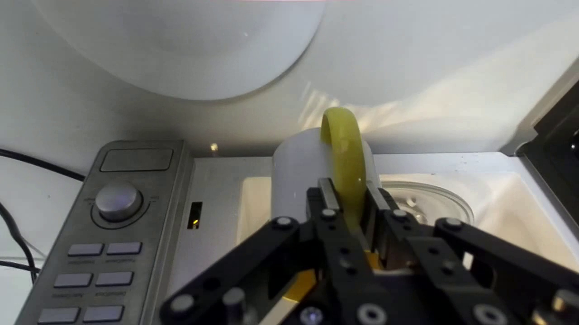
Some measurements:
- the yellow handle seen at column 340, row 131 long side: 6 centimetres
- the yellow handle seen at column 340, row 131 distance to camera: 16 centimetres
